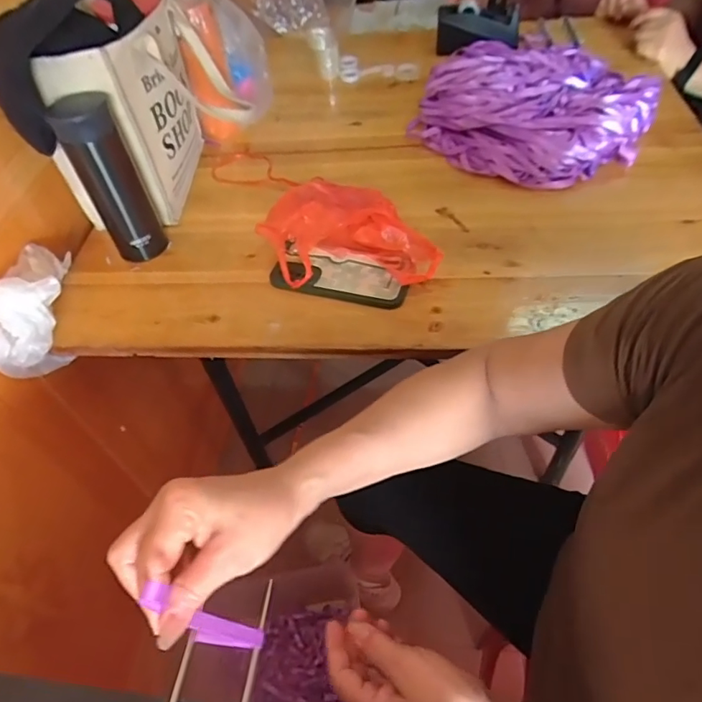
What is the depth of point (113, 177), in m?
0.584
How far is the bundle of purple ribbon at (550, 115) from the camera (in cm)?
75.4
